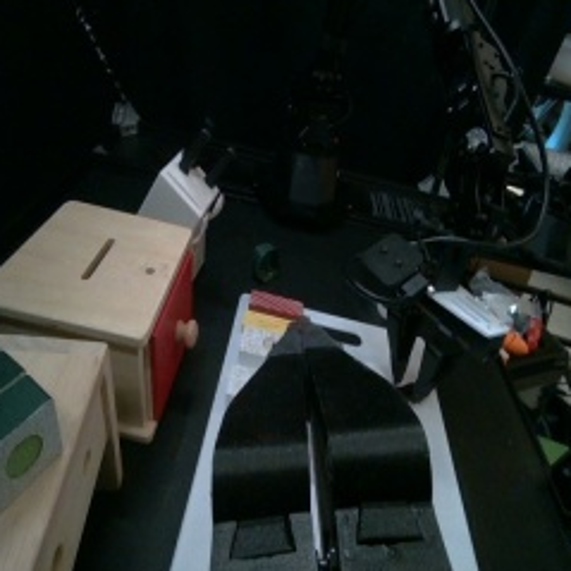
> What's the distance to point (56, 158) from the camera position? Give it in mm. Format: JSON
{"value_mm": 661}
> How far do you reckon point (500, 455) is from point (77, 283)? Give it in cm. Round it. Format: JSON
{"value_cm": 47}
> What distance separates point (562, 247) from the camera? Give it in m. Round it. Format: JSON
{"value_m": 0.72}
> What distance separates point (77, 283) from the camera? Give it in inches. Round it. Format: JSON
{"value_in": 13}
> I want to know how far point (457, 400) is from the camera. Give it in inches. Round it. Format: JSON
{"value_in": 19}
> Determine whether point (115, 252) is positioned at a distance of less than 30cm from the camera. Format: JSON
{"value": false}
